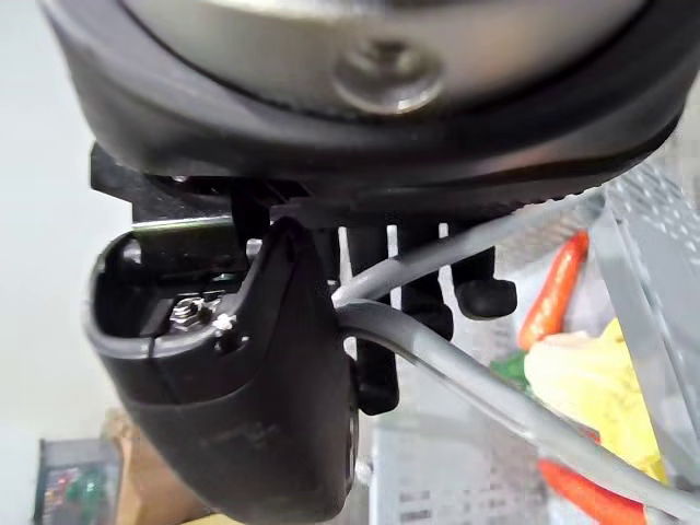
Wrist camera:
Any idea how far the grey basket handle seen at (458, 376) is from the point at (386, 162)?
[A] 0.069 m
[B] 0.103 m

A

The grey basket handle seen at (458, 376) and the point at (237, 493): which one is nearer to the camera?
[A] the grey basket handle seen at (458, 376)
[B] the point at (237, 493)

B

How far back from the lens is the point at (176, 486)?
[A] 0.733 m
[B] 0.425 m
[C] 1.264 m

A

